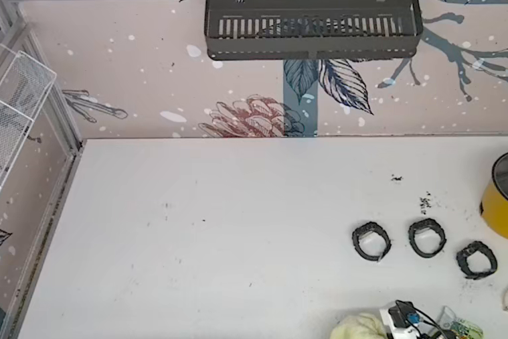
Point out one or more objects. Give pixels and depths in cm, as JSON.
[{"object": "black hanging wire basket", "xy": [273, 24], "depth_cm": 108.3}]
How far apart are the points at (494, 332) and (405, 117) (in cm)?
55.3
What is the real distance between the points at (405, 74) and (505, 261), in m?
0.472
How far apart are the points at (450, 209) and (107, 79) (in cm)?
84.5
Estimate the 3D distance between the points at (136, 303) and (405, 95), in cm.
78.1
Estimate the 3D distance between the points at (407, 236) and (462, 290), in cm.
15.1
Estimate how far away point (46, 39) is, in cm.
105.1
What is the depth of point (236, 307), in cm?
94.3
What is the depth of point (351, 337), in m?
0.786
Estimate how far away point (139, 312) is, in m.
0.963
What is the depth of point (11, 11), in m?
0.965
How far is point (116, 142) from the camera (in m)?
1.259
